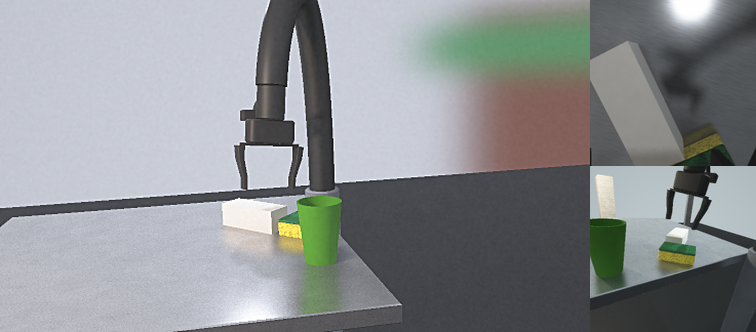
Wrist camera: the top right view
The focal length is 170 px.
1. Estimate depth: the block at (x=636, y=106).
17.7cm.
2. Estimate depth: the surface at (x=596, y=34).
21.2cm.
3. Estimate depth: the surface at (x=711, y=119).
22.9cm.
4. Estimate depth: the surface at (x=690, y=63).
21.7cm.
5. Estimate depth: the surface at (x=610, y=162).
24.1cm.
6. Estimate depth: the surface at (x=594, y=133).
23.4cm.
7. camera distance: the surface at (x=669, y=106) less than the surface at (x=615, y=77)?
No.
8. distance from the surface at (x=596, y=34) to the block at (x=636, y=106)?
11.0cm.
